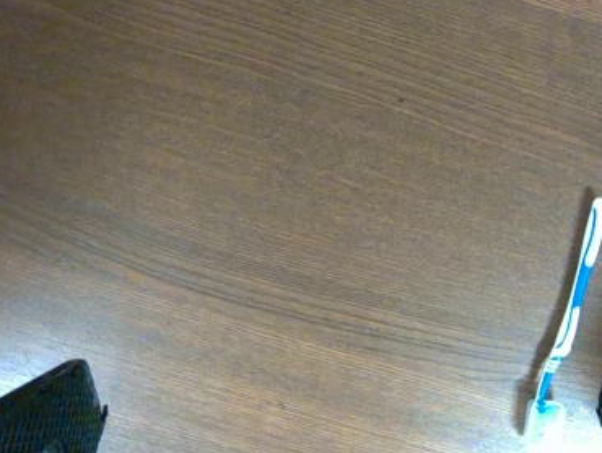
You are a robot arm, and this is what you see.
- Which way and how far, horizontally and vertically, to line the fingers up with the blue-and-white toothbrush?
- Right: 0.140 meters / down: 0.253 meters.
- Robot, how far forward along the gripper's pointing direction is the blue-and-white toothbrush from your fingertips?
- 0.206 meters.
